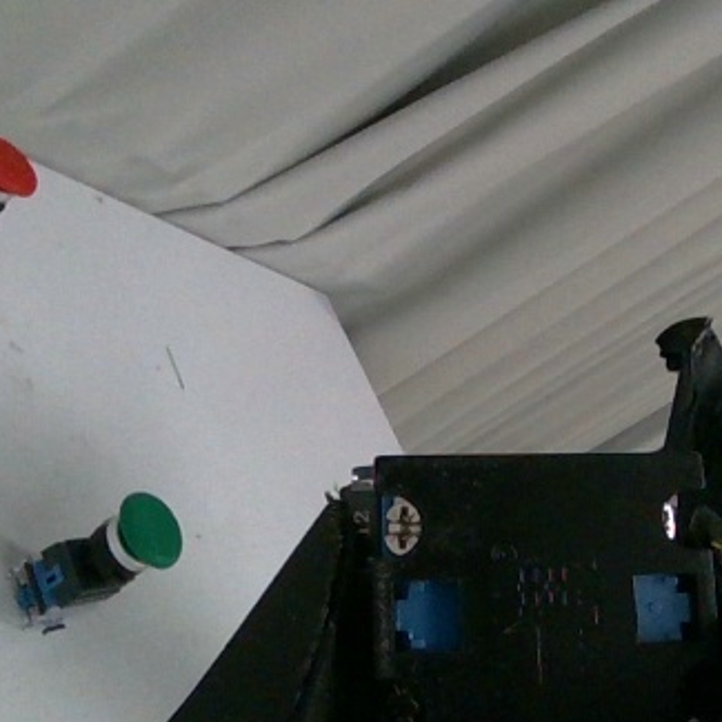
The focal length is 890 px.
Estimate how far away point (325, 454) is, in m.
0.812
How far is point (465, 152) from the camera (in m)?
0.840
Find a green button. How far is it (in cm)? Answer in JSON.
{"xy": [149, 532], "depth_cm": 41.6}
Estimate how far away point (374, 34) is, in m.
0.649
